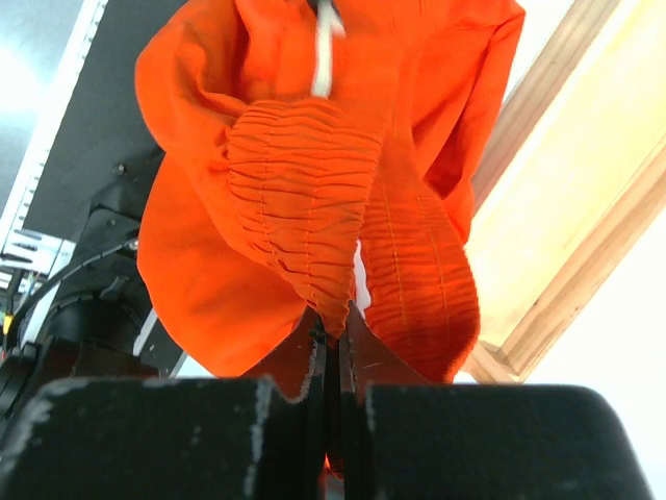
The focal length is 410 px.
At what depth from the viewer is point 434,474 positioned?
3.0cm

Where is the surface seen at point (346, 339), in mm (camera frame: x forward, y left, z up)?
(99, -2, -21)

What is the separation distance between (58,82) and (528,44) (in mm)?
374

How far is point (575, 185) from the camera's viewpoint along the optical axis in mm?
462

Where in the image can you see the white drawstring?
[325, 47]

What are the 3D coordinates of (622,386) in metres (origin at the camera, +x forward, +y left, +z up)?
(0.698, -0.494, -0.233)

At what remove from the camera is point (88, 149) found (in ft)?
0.924

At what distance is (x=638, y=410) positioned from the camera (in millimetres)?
669

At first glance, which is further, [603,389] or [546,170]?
[603,389]

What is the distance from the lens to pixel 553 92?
34.4 cm

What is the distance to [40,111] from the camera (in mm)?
263

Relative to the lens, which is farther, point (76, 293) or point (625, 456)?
point (76, 293)

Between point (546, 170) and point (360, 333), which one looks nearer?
point (360, 333)

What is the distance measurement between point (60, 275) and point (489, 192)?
366mm

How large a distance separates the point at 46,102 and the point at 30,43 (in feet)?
0.112

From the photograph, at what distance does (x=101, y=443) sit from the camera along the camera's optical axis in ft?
0.103

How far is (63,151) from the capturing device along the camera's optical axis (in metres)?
0.277

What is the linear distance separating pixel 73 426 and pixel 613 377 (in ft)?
2.875
